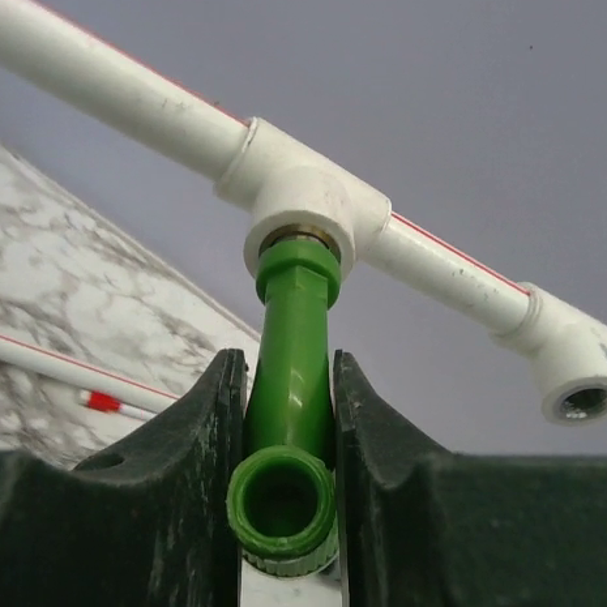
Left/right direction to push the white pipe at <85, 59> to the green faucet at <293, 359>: right.
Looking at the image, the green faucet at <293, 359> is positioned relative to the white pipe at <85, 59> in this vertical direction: down.
